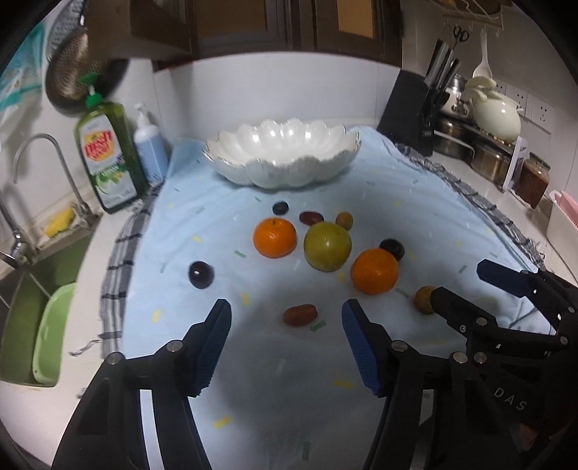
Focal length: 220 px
depth diff point <169, 315> - point <281, 390> = 50 millimeters
point <428, 367> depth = 61 millimeters
farther from lens, point <203, 285> or the reddish date seen at <300, 315> = Point <203, 285>
point <265, 120> distance to camera = 474 millimeters
depth at point <239, 107> = 430 millimeters
